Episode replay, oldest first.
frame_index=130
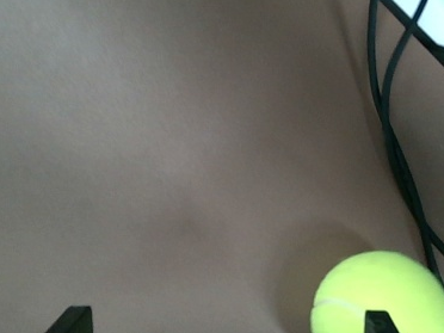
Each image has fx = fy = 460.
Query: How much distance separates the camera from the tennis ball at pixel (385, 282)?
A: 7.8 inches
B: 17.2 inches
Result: A: 7.8 inches
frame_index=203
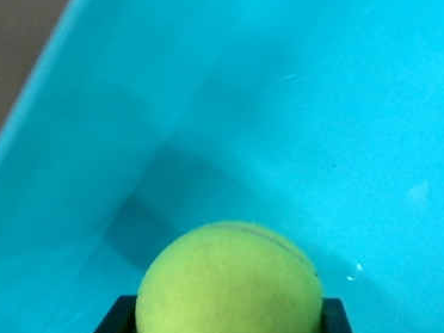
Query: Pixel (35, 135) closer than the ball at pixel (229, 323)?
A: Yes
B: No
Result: B: No
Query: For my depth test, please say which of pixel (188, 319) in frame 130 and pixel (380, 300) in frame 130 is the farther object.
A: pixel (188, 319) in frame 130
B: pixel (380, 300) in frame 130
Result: A: pixel (188, 319) in frame 130
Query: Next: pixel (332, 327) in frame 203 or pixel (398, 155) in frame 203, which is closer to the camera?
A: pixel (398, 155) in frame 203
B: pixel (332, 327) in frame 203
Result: B: pixel (332, 327) in frame 203
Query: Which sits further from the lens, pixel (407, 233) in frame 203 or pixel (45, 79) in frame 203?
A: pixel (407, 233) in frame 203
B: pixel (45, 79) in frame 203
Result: A: pixel (407, 233) in frame 203
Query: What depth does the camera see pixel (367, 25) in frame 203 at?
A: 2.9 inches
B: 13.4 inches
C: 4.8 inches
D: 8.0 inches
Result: D: 8.0 inches
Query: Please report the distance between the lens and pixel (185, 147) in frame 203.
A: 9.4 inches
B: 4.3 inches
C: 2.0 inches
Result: A: 9.4 inches
